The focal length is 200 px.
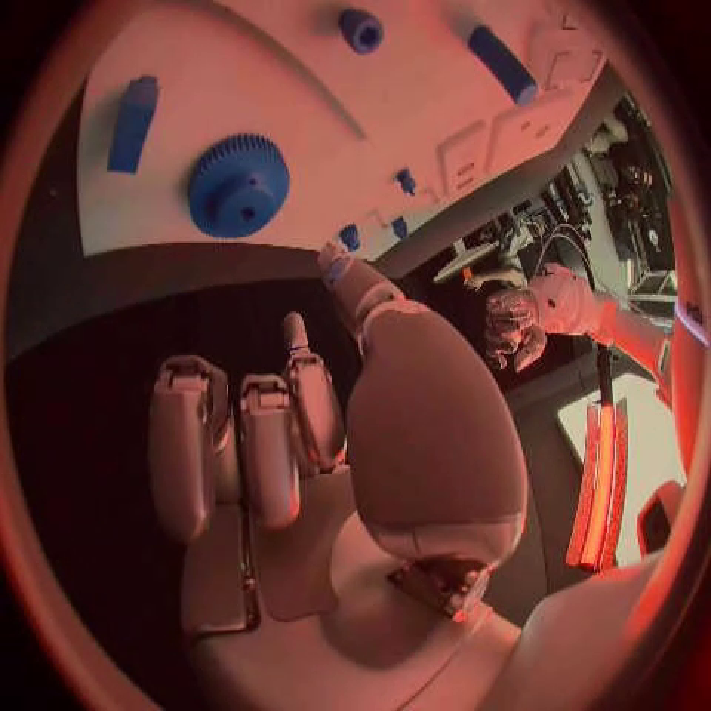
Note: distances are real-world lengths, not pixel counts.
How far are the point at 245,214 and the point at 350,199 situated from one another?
0.108m

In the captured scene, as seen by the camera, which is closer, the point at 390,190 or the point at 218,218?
the point at 218,218

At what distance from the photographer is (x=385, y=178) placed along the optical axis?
6.20 inches

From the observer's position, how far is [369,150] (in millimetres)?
118

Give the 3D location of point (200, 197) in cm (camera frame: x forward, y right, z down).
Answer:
(7.3, -7.6, -6.4)

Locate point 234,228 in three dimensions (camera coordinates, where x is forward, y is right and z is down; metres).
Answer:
(0.096, -0.067, -0.058)

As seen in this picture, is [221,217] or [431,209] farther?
[431,209]

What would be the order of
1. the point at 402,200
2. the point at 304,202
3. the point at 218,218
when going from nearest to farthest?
the point at 218,218 < the point at 304,202 < the point at 402,200

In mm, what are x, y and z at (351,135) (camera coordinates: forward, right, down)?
(99, 1, -113)

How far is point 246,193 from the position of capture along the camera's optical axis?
8.0cm

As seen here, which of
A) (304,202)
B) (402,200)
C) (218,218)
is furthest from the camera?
(402,200)

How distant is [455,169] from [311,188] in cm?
16.0

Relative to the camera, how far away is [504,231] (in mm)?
1055

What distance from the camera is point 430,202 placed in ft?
0.782

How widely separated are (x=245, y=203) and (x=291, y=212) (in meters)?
0.068

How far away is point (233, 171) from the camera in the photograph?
7.1 centimetres

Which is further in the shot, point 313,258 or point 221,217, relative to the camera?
point 313,258

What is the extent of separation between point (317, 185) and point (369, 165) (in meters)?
0.044

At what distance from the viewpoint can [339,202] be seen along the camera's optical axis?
16.4 centimetres

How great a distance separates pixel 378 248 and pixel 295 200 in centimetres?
21.4

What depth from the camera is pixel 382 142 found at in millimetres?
114

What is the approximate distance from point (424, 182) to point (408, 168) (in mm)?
46

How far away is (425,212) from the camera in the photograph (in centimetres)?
26.7
